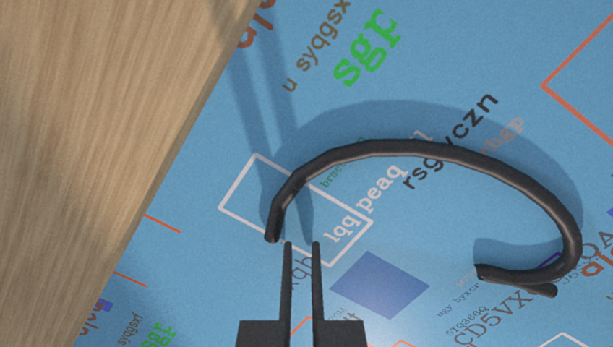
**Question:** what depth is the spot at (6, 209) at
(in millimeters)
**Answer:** around 158 mm

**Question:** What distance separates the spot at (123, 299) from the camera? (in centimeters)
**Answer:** around 18 cm

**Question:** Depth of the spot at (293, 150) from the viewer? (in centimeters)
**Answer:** around 14 cm

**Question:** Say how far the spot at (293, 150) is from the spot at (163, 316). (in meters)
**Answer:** around 0.12 m

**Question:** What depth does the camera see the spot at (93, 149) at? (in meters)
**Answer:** around 0.14 m

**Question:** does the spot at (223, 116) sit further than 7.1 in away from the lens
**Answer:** no

